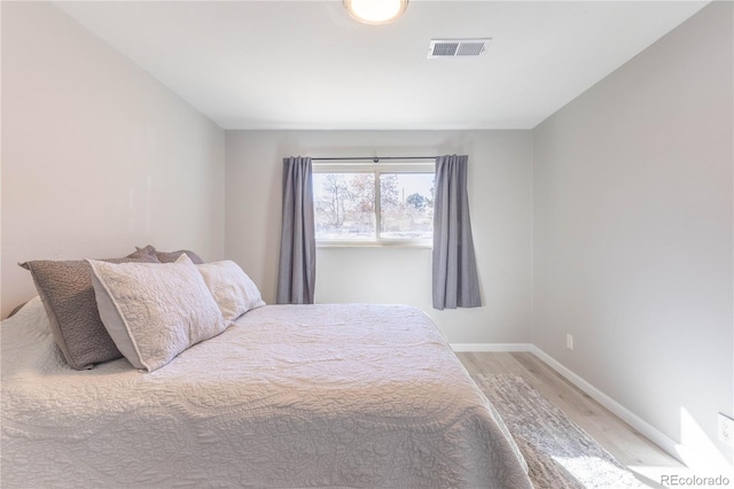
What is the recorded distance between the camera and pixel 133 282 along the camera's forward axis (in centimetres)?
114

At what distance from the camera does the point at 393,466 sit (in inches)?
33.7

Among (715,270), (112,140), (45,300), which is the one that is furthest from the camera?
(112,140)

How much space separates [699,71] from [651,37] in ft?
1.19

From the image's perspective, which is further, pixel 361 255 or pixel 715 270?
pixel 361 255

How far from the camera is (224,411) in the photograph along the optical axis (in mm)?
891

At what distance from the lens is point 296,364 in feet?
3.74

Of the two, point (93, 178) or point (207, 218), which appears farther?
point (207, 218)

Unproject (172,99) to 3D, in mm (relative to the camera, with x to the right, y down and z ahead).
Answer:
(-1498, -1118, 2334)

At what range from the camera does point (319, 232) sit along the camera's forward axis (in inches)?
128

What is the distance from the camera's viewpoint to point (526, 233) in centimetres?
317

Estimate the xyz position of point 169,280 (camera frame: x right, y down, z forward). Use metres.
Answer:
(-0.83, 0.15, 1.28)

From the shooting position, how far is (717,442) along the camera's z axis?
57.1 inches

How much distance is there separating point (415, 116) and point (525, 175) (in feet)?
4.39

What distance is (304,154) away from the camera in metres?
3.17

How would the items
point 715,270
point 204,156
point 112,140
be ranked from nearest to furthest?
point 715,270, point 112,140, point 204,156

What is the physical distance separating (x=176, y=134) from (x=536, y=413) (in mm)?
3312

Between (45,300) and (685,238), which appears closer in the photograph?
(45,300)

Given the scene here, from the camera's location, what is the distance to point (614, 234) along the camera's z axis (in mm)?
2104

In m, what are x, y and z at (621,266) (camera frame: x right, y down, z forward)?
(1.71, 0.15, 2.04)

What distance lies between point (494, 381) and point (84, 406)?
2.54 m

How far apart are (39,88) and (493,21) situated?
2.20 metres

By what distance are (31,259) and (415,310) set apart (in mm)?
1962
